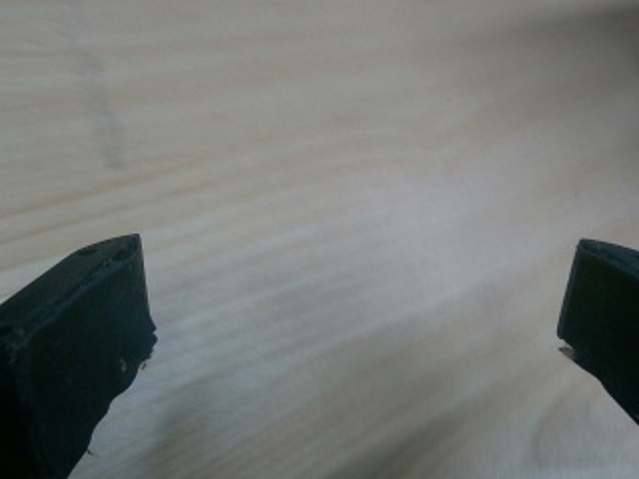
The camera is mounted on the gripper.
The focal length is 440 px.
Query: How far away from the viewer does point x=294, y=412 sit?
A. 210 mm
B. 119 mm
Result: B. 119 mm
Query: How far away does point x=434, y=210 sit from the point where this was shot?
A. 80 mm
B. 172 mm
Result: B. 172 mm
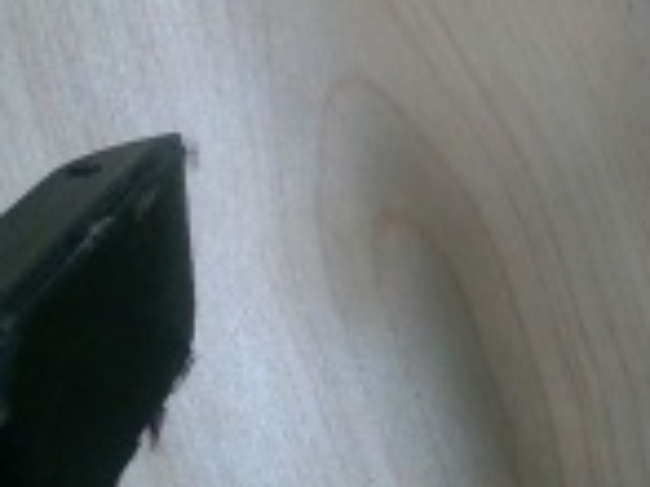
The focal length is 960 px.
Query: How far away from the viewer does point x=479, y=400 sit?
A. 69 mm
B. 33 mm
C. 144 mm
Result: C. 144 mm
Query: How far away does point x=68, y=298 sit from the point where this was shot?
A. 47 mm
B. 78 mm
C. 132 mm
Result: B. 78 mm
